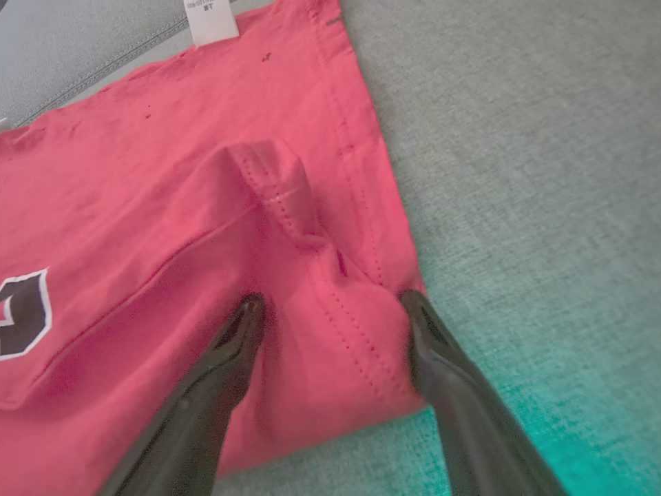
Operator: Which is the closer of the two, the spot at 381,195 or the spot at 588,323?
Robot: The spot at 588,323, I think.
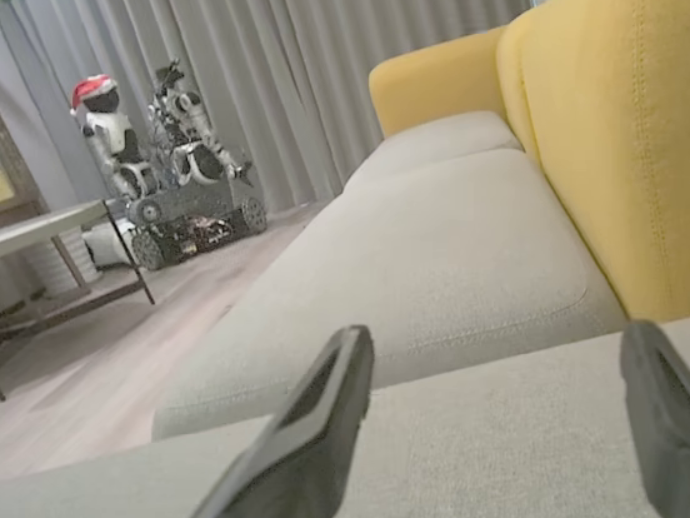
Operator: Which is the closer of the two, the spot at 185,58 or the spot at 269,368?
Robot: The spot at 269,368, I think.
